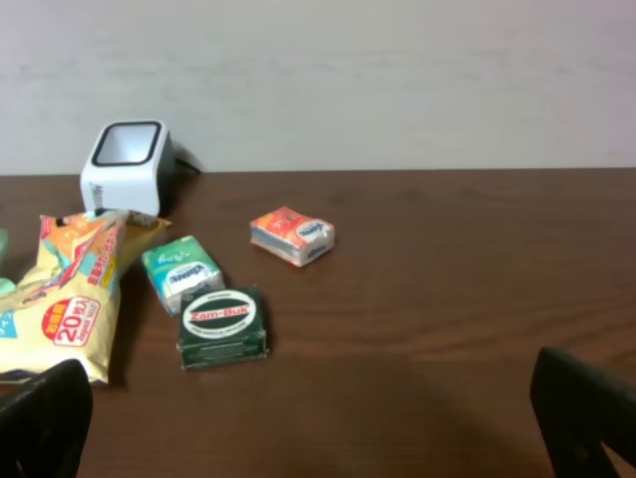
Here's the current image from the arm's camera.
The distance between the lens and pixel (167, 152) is 21.0 inches.
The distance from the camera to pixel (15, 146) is 23.9 inches.
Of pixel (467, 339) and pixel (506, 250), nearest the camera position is pixel (467, 339).
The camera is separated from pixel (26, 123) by 23.2 inches.
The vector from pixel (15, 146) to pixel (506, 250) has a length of 26.1 inches.
